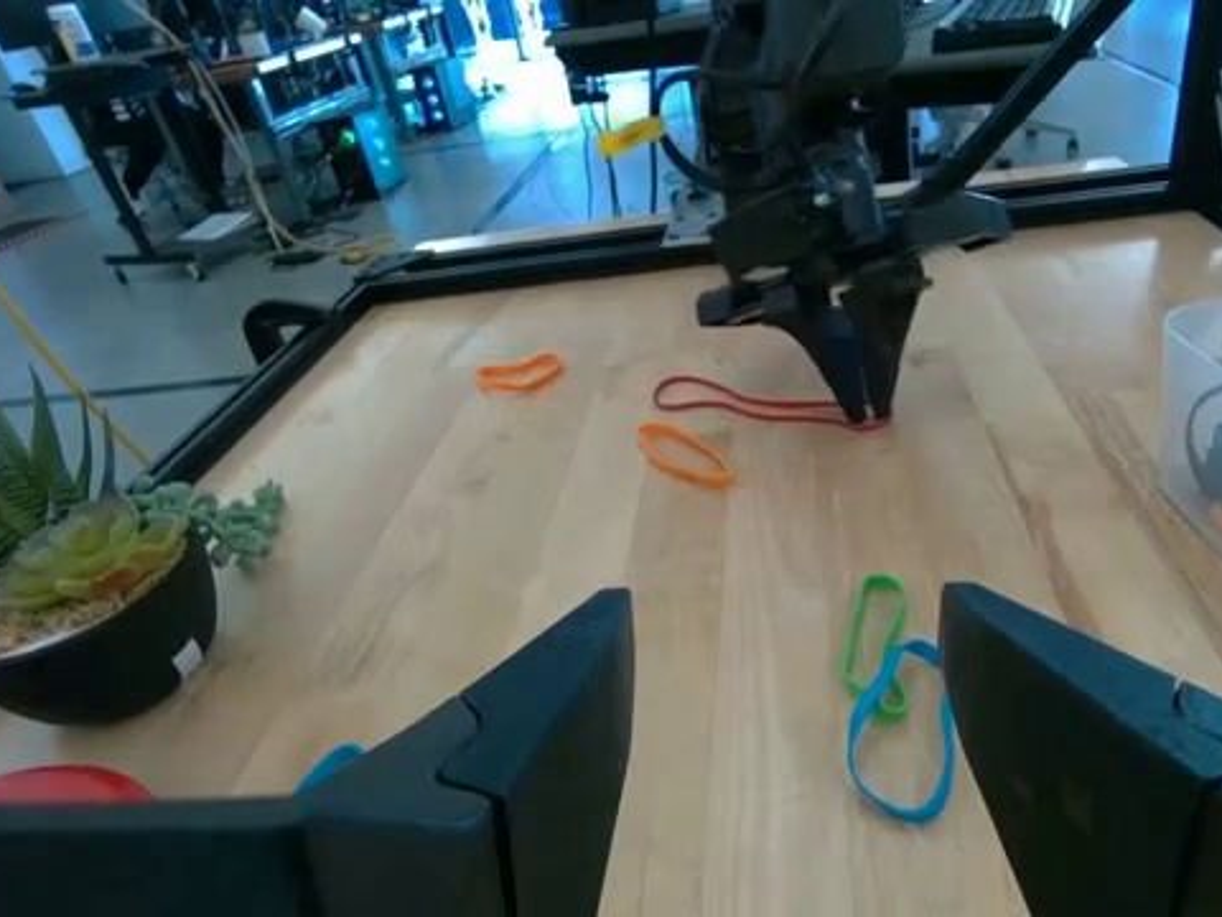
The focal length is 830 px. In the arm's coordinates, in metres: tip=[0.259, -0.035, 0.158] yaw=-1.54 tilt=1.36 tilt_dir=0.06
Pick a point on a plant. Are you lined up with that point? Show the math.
Plant: at (92, 556)
Spot straight below the gripper: below the image
Gap right in the image ≈ -0.265 m
Gap up in the image ≈ 0.170 m
Image right, in the arm's axes = (cos(yaw), sin(yaw)) = (cos(-1.54), sin(-1.54)) = (0.031, -1.000)
Image up, in the arm's axes = (-sin(yaw), cos(yaw)) = (1.000, 0.031)
Move = gap right × image right + gap up × image up = -0.265 × (0.031, -1.000) + 0.170 × (1.000, 0.031) = (0.162, 0.270) m
Goal = tip + move = (0.259, -0.035) + (0.162, 0.270) = (0.421, 0.235) m
Length of the move = √(0.162² + 0.270²) = 0.315 m
Lined up (within 0.02 m)? 0.315 ≥ 0.02, so no
